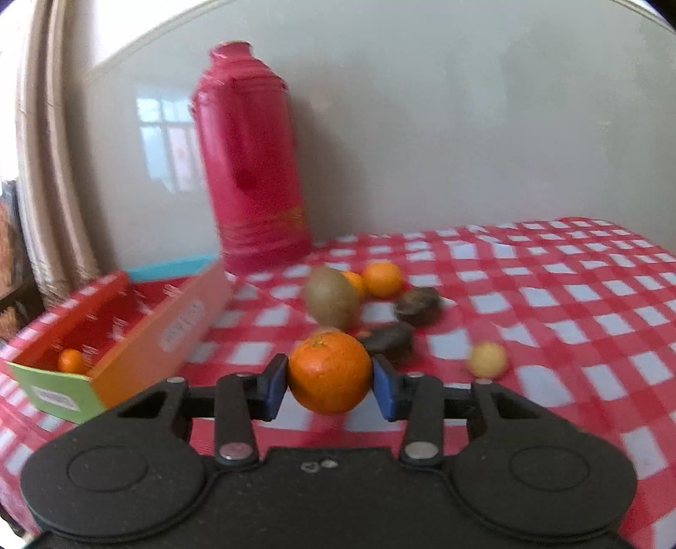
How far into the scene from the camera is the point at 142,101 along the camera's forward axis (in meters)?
0.515

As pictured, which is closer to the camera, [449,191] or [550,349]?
[550,349]

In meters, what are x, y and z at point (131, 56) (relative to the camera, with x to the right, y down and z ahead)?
(-0.466, -0.540, 0.471)

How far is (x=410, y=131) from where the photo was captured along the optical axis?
0.475 m

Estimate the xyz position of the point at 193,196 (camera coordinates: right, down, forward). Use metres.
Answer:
(-0.281, -0.187, 0.585)

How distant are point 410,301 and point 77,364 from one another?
330 millimetres

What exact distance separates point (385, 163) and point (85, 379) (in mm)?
512

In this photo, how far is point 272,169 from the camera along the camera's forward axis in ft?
1.355

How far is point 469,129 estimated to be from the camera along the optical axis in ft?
1.485

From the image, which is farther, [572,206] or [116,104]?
[116,104]

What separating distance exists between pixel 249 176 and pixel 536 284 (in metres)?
0.374

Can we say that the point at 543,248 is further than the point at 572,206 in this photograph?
No

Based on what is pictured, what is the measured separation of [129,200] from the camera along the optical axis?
2.015 ft

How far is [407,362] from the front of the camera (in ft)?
0.712

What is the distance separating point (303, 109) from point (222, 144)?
19.3 cm

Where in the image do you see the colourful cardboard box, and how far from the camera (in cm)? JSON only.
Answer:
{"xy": [140, 334], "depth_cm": 20.4}

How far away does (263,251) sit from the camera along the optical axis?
1.446 feet

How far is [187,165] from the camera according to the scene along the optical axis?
561 millimetres
